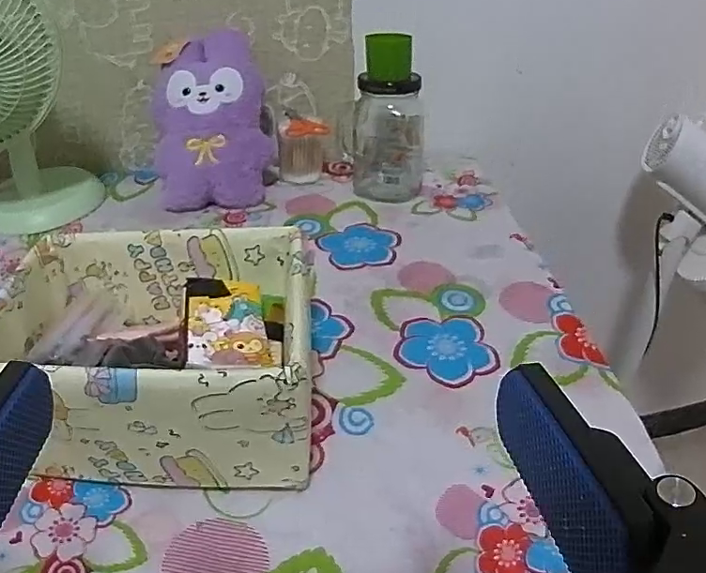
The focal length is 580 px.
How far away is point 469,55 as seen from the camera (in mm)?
716

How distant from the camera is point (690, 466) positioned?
117.6 cm

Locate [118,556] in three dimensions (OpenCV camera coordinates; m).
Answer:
(-0.123, 0.156, 0.279)

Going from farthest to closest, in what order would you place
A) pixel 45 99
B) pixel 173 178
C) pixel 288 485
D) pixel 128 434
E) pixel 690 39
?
pixel 690 39 > pixel 173 178 > pixel 45 99 > pixel 288 485 > pixel 128 434

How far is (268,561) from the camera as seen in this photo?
0.941 ft

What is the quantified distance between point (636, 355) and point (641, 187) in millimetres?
279

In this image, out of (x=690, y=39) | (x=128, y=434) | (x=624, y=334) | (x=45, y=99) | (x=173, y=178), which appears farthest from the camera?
(x=624, y=334)

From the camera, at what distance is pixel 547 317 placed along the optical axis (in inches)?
18.62

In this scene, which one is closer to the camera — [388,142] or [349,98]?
[388,142]

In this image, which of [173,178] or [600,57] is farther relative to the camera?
[600,57]

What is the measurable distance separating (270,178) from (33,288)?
15.76 inches

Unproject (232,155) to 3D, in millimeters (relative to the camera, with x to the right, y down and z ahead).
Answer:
(-133, -145, 621)

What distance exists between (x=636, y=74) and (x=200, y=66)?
62.2 centimetres

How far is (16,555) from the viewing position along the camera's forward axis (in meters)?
0.27

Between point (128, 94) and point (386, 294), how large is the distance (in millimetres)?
458

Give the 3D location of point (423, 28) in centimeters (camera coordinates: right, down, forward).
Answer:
(9.9, -32.9, 69.2)

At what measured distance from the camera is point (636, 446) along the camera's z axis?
34.8 centimetres

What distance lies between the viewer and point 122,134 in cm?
72.2

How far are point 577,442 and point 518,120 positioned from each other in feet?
2.46

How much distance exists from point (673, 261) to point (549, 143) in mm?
252

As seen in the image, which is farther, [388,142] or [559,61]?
[559,61]

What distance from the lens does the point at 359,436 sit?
367mm

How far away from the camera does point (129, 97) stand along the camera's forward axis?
0.70m
